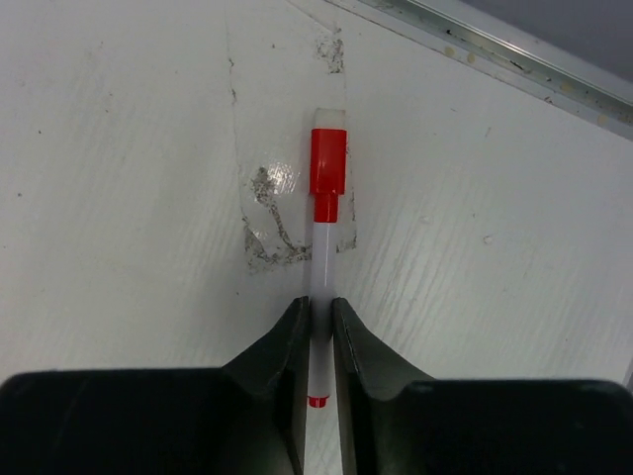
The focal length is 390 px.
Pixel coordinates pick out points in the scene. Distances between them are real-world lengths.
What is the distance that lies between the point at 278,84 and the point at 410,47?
0.186 feet

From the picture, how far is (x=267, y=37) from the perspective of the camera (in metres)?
0.151

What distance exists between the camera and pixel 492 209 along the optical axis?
0.162m

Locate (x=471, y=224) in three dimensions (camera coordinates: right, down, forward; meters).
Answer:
(0.061, -0.008, 0.162)

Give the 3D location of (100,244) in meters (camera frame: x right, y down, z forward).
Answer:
(-0.085, 0.000, 0.146)

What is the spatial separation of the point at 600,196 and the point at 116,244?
202 mm

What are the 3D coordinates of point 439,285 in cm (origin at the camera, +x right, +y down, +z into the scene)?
(4.8, 1.7, 16.1)

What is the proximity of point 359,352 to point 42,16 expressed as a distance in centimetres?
16.4

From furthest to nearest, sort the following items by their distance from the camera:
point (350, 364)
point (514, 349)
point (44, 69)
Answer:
point (514, 349) > point (44, 69) > point (350, 364)

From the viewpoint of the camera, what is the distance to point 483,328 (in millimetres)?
163

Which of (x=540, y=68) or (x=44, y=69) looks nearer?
(x=44, y=69)

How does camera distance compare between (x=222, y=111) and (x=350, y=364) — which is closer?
(x=350, y=364)

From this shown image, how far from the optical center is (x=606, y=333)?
0.169m

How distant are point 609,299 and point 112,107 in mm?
221

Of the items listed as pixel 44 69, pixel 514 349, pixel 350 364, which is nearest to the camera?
pixel 350 364

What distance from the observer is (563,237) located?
0.545 ft

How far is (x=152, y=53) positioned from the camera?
5.76 inches

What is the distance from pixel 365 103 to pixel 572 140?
0.301 feet

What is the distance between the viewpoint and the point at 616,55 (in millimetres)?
168

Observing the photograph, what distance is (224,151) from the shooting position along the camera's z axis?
0.150 m

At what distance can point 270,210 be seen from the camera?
15.3 cm

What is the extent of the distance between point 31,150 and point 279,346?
12.3 cm
